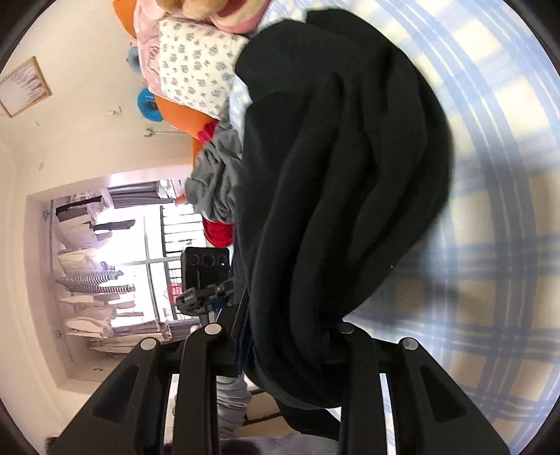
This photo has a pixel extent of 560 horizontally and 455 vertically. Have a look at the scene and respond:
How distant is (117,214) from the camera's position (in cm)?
252.0

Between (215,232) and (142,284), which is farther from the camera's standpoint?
(142,284)

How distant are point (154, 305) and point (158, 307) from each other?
0.10 m

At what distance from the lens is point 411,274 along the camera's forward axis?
5.34 inches

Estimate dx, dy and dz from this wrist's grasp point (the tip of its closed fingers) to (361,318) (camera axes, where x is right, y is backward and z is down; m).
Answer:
(0.081, -0.064, 0.049)

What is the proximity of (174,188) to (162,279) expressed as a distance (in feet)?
4.65

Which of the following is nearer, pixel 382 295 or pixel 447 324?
pixel 447 324

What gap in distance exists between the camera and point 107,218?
2.37m

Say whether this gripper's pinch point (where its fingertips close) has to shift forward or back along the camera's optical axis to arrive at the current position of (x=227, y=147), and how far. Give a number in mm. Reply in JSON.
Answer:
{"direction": "forward", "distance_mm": 510}

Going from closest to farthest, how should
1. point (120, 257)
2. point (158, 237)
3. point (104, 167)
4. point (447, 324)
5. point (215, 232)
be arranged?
point (447, 324) < point (215, 232) < point (104, 167) < point (120, 257) < point (158, 237)

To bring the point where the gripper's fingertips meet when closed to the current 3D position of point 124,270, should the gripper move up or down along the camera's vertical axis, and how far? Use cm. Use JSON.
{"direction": "down", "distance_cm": 47.0}

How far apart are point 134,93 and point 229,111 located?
1086mm

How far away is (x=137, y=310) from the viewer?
234.9 cm

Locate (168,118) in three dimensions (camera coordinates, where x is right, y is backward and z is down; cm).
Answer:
(-69.2, -107.7, -71.9)

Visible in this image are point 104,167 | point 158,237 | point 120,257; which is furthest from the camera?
point 158,237

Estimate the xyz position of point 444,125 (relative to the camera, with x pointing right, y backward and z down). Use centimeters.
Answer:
(10.0, -8.8, -6.5)

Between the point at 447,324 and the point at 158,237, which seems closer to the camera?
the point at 447,324

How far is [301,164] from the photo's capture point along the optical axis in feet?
0.47

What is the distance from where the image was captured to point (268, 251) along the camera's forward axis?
8.9 cm

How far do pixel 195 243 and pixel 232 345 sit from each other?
326.8 centimetres

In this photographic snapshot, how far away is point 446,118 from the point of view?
0.09 metres

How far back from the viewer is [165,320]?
2.62 meters

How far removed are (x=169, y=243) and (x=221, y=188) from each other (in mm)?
2672

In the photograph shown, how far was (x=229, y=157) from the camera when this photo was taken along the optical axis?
25.08 inches

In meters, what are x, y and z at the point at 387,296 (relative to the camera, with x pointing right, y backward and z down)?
(0.091, -0.158, 0.053)

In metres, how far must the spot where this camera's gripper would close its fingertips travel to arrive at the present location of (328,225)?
0.05

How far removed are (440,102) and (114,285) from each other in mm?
3059
